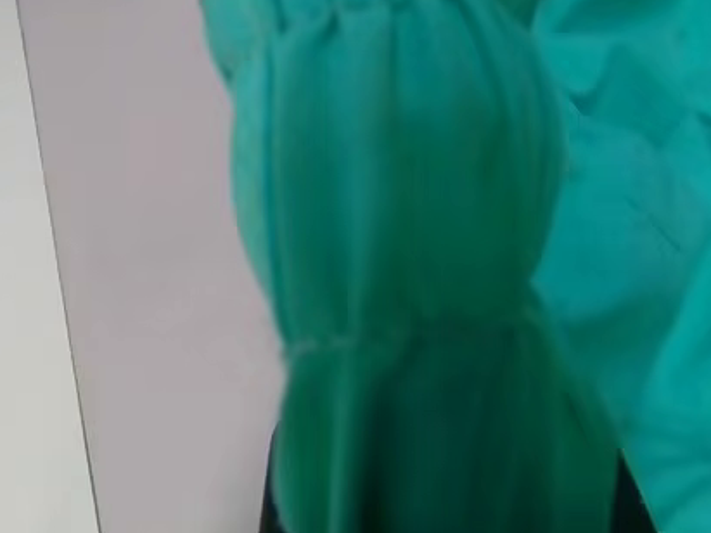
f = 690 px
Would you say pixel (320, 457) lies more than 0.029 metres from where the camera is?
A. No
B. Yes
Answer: B
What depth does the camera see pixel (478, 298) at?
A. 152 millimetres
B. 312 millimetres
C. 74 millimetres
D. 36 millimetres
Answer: C
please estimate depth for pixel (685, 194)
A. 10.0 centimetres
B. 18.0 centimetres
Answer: B
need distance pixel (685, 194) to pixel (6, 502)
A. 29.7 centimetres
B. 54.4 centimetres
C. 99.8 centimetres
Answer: A
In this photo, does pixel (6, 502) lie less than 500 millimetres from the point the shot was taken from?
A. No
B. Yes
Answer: B
